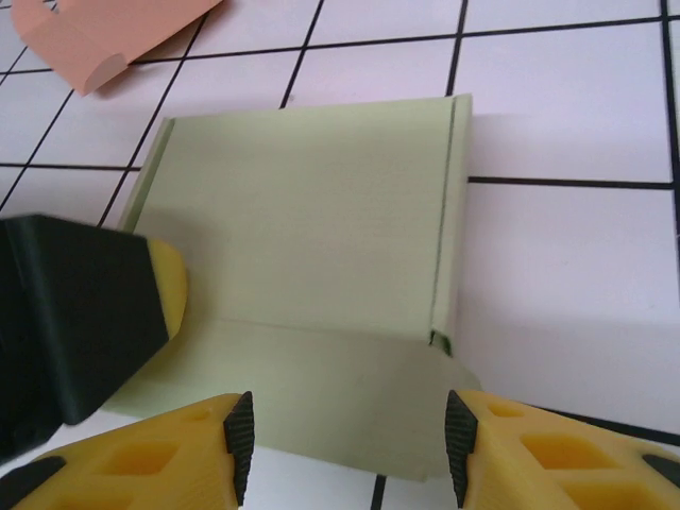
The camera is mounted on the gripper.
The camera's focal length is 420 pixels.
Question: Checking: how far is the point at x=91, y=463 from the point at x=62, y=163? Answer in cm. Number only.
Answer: 30.2

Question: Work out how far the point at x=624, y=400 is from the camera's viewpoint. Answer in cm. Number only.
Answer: 14.6

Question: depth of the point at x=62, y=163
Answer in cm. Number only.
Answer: 29.8

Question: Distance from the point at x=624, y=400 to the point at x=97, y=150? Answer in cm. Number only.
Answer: 33.3

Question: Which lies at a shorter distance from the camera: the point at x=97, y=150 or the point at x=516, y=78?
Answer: point at x=516, y=78

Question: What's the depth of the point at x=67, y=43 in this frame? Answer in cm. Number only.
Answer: 35.2

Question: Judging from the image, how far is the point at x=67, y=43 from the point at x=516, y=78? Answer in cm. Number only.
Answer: 36.1

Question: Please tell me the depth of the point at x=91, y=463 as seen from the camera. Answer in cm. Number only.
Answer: 6.3

